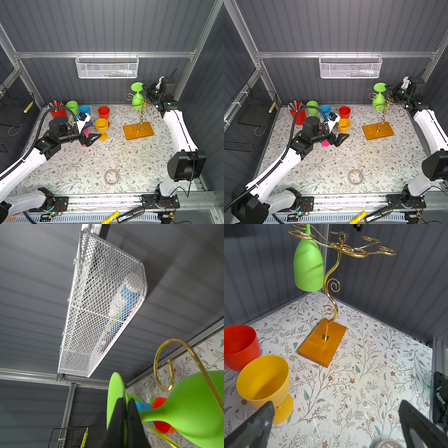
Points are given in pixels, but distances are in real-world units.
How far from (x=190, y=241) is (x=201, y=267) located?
0.219ft

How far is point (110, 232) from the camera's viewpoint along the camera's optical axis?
23.6cm

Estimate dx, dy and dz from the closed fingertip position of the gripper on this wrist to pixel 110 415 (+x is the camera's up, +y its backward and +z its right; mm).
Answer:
(-25, -32, -11)

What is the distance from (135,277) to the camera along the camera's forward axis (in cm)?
20.0

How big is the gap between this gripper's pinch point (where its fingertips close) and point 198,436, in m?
0.080

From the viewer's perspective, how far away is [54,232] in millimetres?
244

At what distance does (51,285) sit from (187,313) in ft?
1.330

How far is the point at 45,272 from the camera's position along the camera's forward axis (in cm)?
30.8

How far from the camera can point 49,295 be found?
35.8 centimetres

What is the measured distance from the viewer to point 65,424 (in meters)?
0.744

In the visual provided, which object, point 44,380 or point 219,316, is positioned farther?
point 44,380

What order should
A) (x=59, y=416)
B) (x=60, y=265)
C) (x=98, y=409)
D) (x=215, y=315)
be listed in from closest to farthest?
1. (x=60, y=265)
2. (x=215, y=315)
3. (x=59, y=416)
4. (x=98, y=409)

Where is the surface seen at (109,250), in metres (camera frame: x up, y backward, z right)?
(0.143, -0.223, -0.004)

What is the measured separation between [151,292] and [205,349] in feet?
0.936

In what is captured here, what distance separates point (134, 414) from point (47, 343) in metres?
0.557

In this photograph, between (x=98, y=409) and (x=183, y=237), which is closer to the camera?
(x=183, y=237)

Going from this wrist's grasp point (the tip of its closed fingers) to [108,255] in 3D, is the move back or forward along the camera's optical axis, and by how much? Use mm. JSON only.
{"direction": "forward", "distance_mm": 133}

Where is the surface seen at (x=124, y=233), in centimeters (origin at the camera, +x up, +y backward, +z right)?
(18.4, -23.5, 2.4)

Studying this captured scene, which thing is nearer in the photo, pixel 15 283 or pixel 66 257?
pixel 66 257

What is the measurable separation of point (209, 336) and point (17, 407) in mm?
964

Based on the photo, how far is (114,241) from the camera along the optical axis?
9.73 inches

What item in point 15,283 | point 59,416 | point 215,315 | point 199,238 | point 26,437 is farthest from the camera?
point 59,416

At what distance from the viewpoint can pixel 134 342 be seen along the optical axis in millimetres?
533

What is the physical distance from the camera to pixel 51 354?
0.626m

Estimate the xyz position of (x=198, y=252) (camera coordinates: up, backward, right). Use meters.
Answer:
(0.169, -0.249, 0.188)

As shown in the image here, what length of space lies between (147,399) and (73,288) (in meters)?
0.664

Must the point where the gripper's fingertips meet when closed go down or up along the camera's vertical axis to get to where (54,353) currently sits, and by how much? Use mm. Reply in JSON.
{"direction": "down", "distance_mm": 27}
